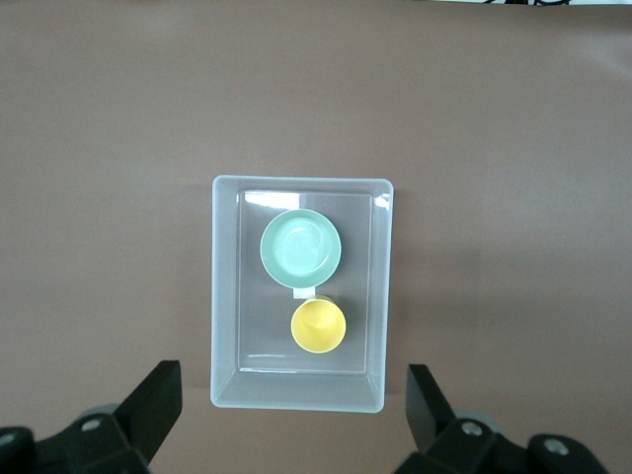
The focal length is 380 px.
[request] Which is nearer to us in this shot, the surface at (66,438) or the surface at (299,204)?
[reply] the surface at (66,438)
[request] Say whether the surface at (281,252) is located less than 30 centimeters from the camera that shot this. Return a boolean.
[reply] false
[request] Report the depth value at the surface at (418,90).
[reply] about 60.5 centimeters
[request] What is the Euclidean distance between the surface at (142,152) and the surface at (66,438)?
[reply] about 59.6 centimeters
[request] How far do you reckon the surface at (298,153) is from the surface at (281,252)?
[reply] about 16.1 centimeters
